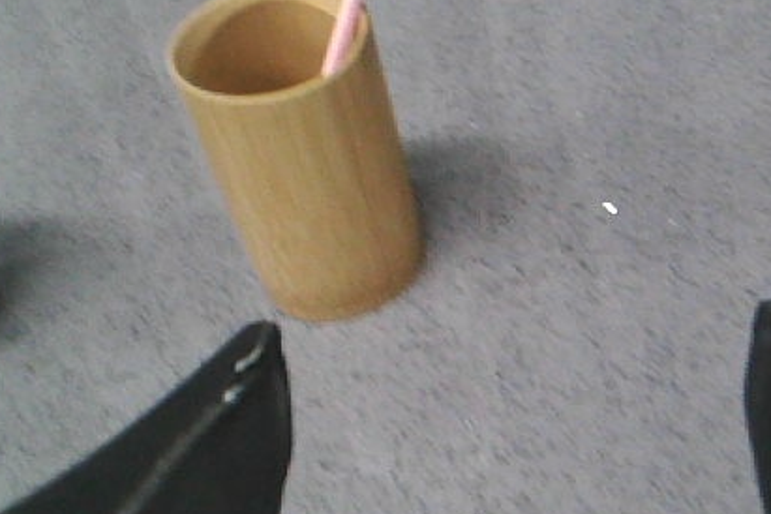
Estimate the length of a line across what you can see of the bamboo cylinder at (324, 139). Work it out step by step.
Real span ≈ 7.3 cm
Edges: (219, 184), (392, 111)
Span in the image = √((392 - 219)² + (184 - 111)²) = 188 px
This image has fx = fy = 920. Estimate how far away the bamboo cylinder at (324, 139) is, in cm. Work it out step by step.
Depth = focal length · real span / span in the image = 920 · 7.3 / 188 = 35.7 cm
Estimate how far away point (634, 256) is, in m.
0.43
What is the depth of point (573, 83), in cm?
53.3
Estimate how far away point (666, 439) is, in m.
0.36
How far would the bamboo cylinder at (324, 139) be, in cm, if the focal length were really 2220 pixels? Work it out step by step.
Depth = focal length · real span / span in the image = 2220 · 7.3 / 188 = 86.2 cm
